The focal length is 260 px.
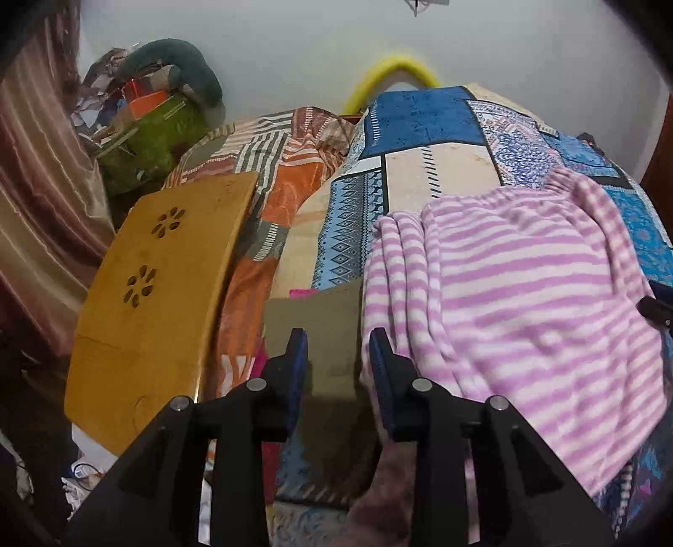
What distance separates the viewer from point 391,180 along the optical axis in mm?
333

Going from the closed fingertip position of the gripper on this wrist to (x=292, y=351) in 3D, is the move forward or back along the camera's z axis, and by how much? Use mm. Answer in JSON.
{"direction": "back", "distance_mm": 30}

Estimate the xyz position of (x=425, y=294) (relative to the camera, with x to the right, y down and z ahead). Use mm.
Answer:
(48, 12, 135)

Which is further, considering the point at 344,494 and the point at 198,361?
the point at 198,361

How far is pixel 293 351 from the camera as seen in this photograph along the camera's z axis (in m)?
0.100

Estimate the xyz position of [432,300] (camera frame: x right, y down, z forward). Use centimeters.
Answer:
(5.1, 1.5, 13.3)

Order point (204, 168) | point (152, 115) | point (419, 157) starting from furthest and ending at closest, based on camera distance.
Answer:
point (152, 115)
point (204, 168)
point (419, 157)

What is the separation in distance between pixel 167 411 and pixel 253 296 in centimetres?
30.0

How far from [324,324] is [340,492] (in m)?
0.131

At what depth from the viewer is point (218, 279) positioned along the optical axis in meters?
0.311

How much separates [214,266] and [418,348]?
29.3 cm

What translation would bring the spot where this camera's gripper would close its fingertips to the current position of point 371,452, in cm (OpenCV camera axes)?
(2.2, 8.4, 0.9)

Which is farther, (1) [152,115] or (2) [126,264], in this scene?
(1) [152,115]

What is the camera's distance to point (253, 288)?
358 mm

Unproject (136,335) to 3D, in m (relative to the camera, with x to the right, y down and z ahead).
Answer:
(-0.280, 0.089, 0.270)

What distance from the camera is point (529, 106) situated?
87.8 cm

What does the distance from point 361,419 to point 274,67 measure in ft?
4.345

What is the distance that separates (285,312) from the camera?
0.197 meters

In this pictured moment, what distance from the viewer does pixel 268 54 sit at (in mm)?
838

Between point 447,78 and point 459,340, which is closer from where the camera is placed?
point 459,340

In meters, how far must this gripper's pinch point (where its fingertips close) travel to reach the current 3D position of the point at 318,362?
0.056

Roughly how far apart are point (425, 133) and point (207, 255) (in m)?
0.382

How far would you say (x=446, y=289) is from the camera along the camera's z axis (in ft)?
0.456

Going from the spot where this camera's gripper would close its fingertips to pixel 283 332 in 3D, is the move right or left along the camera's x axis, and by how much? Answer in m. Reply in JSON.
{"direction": "left", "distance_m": 0.041}

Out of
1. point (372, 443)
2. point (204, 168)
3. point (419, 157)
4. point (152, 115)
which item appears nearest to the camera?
point (372, 443)

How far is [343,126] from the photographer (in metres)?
0.583

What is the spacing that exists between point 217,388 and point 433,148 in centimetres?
44.0
